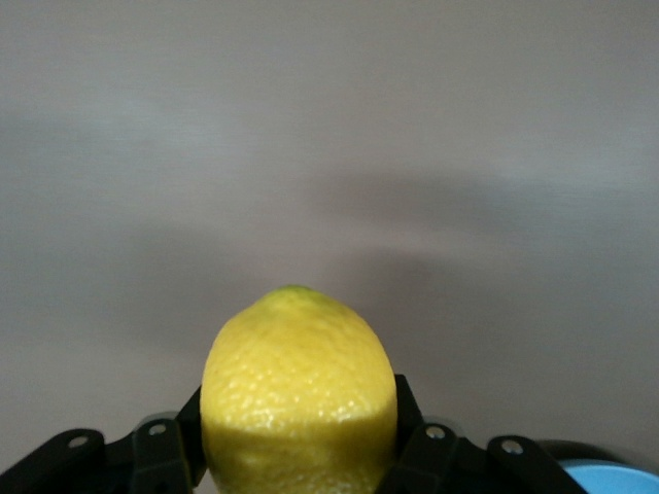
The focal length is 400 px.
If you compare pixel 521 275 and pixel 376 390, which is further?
pixel 521 275

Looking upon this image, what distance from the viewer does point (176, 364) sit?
0.889 ft

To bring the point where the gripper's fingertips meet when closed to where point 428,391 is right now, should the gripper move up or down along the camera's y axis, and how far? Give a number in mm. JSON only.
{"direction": "down", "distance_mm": 36}

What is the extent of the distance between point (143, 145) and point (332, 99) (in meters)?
0.120

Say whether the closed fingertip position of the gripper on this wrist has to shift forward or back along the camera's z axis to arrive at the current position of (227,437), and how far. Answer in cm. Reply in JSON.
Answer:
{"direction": "back", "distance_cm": 5.8}

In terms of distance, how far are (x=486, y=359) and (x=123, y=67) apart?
29.9cm

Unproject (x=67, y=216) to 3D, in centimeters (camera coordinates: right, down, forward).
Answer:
(-16.9, -2.2, 25.2)

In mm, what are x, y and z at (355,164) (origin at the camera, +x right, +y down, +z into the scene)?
(14, -55, 250)

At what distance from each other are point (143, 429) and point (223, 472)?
0.088 feet

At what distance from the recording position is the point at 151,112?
24.2 cm

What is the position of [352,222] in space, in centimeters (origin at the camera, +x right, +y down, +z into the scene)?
(1.3, -1.8, 25.6)

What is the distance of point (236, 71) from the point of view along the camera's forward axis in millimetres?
238

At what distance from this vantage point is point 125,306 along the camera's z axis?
263mm

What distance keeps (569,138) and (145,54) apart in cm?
26.5

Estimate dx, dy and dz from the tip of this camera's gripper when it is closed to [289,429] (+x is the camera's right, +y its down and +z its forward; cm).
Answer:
(-0.1, -1.6, -6.2)

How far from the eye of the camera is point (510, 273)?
0.867 ft

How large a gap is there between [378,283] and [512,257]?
0.090m

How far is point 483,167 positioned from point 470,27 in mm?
83

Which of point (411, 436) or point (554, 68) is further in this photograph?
point (554, 68)

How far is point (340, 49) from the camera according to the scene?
0.237 metres

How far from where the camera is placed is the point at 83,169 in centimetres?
24.7

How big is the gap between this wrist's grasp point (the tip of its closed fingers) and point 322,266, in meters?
0.110

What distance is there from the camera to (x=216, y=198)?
252 millimetres

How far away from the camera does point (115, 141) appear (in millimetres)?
244
